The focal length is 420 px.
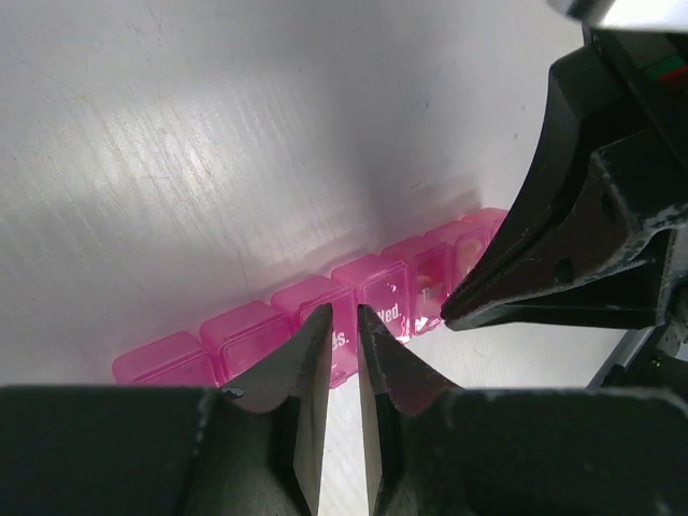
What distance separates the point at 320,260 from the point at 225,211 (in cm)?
4.5

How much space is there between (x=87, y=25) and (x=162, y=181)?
44 mm

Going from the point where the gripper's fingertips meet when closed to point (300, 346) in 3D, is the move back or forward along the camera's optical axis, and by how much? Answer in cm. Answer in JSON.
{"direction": "back", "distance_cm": 4.7}

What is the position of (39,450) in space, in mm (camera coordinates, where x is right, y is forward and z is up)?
(-23, 32, -14)

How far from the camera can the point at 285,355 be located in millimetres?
96

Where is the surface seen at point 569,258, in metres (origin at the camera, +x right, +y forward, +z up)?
(0.062, 0.117, 0.002)

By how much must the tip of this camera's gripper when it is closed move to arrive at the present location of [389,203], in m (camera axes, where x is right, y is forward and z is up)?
(0.021, 0.039, 0.044)

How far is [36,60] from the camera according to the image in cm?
10.7

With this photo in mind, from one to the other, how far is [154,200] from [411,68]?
4.78 inches

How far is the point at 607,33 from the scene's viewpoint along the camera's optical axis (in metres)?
0.094

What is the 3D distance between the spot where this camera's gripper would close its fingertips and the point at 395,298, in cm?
2.8

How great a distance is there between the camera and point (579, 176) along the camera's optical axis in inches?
4.37

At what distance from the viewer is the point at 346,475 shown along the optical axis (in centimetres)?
20.5

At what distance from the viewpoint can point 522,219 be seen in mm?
137

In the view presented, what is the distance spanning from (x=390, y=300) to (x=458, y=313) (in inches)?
1.20

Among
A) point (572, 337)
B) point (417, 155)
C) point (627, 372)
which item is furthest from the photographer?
point (627, 372)

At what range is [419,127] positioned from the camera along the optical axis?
192 millimetres

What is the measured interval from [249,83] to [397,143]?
0.232 feet

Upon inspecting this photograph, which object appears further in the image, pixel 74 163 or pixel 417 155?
pixel 417 155

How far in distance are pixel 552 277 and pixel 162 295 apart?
0.400 ft

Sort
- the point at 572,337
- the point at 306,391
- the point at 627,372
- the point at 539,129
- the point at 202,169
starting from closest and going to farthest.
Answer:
the point at 306,391 < the point at 202,169 < the point at 539,129 < the point at 572,337 < the point at 627,372

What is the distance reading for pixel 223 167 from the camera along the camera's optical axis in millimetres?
141

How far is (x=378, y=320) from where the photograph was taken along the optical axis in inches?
4.94

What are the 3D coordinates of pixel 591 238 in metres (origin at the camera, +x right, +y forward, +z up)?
(0.062, 0.105, 0.007)

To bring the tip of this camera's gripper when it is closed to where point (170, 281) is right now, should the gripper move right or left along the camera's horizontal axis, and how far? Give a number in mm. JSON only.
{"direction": "left", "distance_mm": 56}

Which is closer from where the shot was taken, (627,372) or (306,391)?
(306,391)
